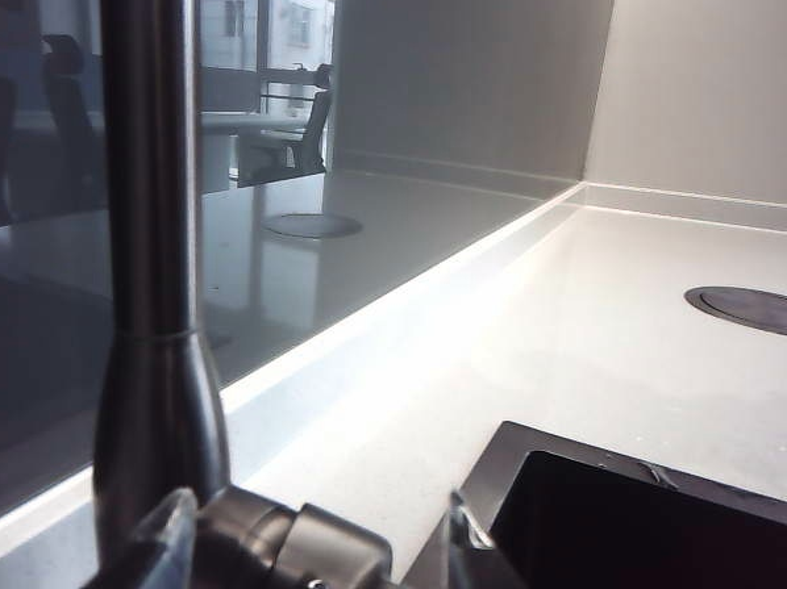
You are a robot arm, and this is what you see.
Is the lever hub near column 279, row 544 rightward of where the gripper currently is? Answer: No.
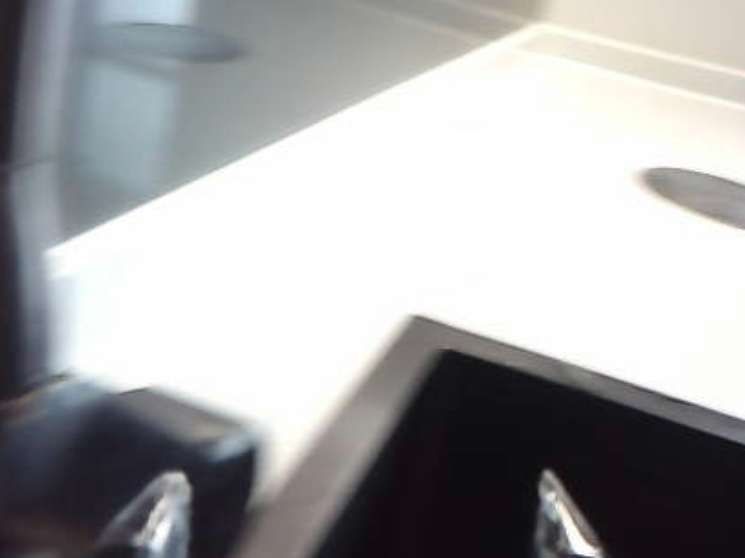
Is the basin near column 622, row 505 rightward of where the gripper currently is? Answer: Yes.
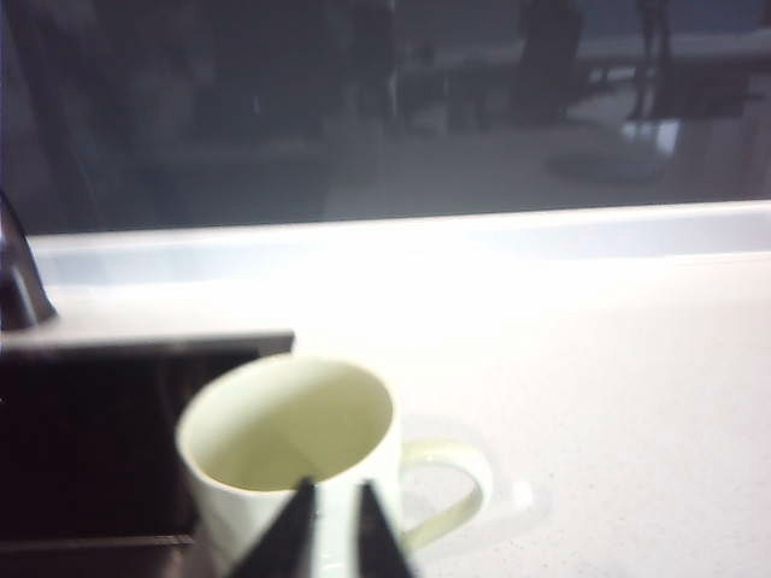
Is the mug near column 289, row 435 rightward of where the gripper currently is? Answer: No.
